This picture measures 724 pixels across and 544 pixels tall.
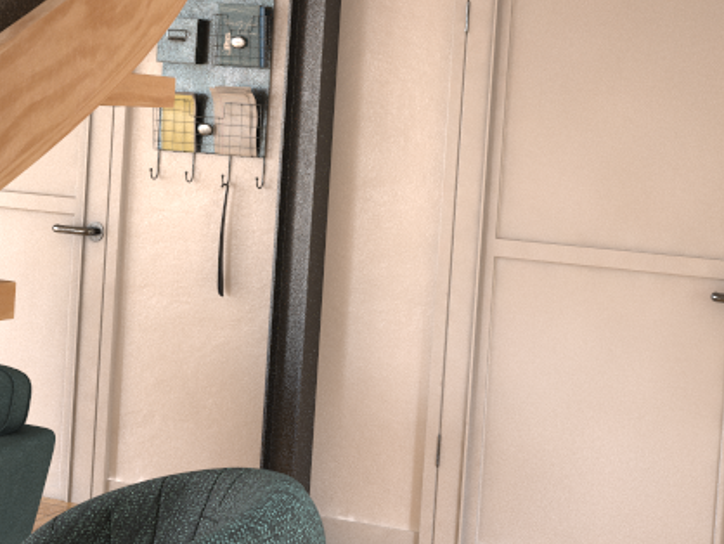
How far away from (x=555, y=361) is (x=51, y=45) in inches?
144

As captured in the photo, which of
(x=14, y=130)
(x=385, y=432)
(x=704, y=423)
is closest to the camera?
(x=14, y=130)

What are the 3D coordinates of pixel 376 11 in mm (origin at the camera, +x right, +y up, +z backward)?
(51, 901, -5263)

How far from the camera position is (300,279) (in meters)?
5.36

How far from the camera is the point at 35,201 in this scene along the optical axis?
230 inches

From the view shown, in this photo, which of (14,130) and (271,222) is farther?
(271,222)

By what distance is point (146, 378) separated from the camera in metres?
5.73

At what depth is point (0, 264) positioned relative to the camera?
5937 millimetres

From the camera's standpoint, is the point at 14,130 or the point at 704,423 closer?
the point at 14,130

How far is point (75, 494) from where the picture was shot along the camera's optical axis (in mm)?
5851

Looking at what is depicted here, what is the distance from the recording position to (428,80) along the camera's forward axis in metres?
5.21

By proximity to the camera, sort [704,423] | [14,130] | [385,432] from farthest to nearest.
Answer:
[385,432]
[704,423]
[14,130]

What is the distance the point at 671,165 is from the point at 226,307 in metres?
1.70

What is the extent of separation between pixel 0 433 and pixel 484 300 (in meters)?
1.69

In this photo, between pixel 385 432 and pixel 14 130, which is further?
pixel 385 432

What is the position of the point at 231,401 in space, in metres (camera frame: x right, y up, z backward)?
(-0.47, -0.46, -5.60)

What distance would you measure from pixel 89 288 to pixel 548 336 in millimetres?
1766

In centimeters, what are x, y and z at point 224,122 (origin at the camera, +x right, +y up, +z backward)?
(-49, 54, -548)

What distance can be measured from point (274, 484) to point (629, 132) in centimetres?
283

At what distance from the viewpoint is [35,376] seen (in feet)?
19.4

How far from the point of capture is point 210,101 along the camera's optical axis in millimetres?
5533

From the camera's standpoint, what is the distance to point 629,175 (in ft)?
16.2

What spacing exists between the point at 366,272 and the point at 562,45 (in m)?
1.05
